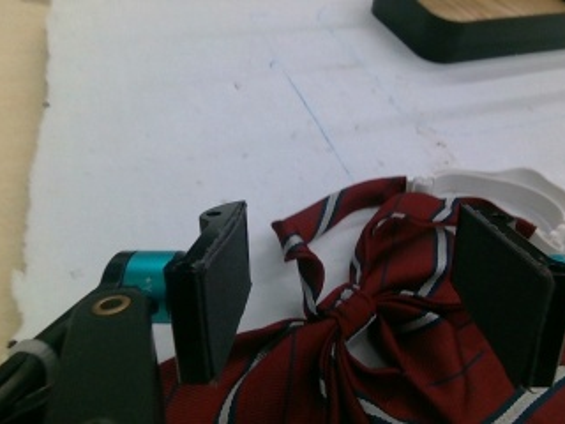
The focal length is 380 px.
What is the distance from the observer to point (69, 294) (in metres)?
0.141

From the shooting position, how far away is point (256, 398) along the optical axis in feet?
0.372

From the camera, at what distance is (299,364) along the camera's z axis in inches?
4.54

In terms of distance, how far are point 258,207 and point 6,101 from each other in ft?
0.561

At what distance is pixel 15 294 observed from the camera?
141 mm

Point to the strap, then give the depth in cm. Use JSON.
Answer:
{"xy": [523, 200], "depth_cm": 17.0}

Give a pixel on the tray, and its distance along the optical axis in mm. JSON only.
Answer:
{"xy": [505, 27], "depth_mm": 256}

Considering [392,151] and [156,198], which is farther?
[392,151]

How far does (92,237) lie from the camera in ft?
0.512

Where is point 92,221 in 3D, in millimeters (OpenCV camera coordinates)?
(-76, 4, 161)

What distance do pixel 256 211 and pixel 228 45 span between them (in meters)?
0.142

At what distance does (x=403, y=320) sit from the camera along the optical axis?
12.5 cm

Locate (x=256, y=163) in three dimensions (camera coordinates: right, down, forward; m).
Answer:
(-0.012, -0.024, 0.188)

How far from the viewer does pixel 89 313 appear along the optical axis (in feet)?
0.208

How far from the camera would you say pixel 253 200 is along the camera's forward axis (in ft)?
0.567

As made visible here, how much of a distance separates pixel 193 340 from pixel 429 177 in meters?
0.130

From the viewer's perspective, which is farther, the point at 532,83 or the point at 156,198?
the point at 532,83

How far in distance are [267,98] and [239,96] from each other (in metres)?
0.016

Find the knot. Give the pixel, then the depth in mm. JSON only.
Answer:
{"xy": [346, 310], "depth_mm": 123}

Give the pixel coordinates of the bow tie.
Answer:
[380, 310]

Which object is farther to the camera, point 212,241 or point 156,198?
point 156,198
